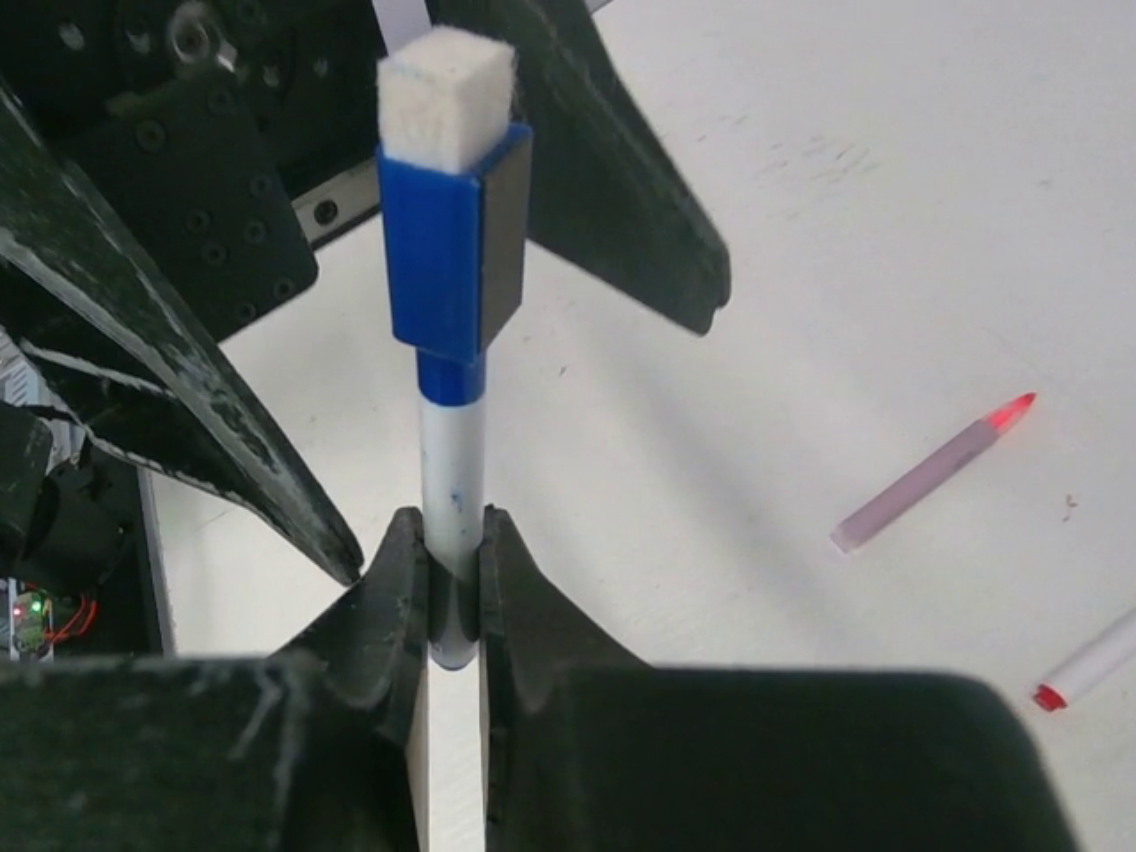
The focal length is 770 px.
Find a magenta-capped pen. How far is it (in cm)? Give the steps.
Position in the image: (980, 435)
Edges: (838, 544), (1034, 394)
Size in the image = sqrt((1034 - 838)**2 + (544 - 394)**2) = 247 px
True size ~ 10.6 cm
Distance = focal length * true size / size in the image = 770 * 10.6 / 247 = 33.0 cm
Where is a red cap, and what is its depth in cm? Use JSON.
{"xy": [1048, 696], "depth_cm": 27.3}
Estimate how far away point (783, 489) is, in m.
0.352
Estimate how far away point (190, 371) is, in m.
0.106
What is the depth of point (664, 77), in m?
0.527
